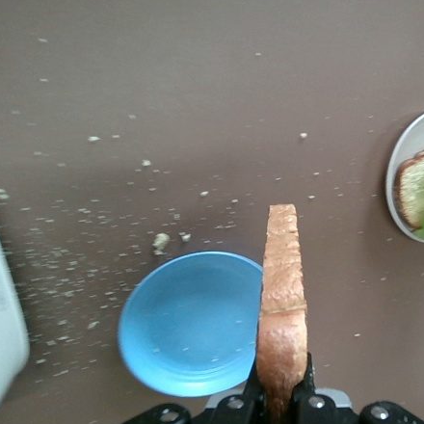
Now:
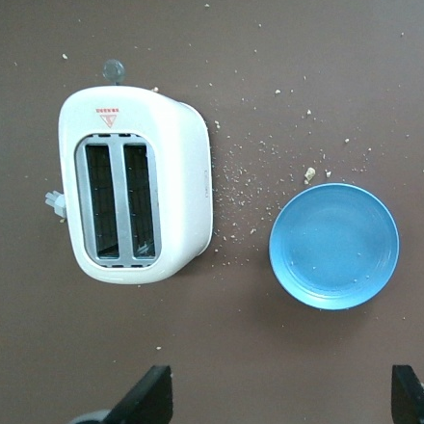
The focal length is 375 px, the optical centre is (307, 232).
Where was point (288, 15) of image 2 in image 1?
[90, 26]
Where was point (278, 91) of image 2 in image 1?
[93, 137]
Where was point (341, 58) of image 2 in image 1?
[181, 87]
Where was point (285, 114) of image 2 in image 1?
[112, 168]
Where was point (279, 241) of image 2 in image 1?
[134, 330]
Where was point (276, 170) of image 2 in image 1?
[111, 243]
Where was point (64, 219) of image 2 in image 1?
out of view
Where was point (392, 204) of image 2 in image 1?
hidden
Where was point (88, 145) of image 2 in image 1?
out of view
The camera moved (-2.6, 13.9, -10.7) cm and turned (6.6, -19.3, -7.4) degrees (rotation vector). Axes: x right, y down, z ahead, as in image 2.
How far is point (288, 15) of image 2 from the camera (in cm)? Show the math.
In image 1: (90, 26)
Lens distortion: small
Without the rotation = (90, 26) rotated by (-6.6, 19.3, 7.4) degrees = (263, 83)
Parallax in y = 83 − 15 = 68 px
Pixels from centre = 83 − 232 = -149 px
Depth = (focal length × move down − pixels from centre × move ahead) ÷ parallax = (375 × 13.9 − (-149) × (-10.7)) ÷ 68 = (5212.5 − 1594.3) ÷ 68 = 3618.2 ÷ 68 = 53.2 cm
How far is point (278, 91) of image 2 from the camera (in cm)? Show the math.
In image 1: (93, 137)
Lens distortion: small
Without the rotation = (93, 137) rotated by (-6.6, 19.3, 7.4) degrees = (250, 175)
Parallax in y = 175 − 91 = 84 px
Pixels from centre = 175 − 232 = -57 px
Depth = (focal length × move down − pixels from centre × move ahead) ÷ parallax = (375 × 13.9 − (-57) × (-10.7)) ÷ 84 = (5212.5 − 609.9) ÷ 84 = 4602.6 ÷ 84 = 54.8 cm
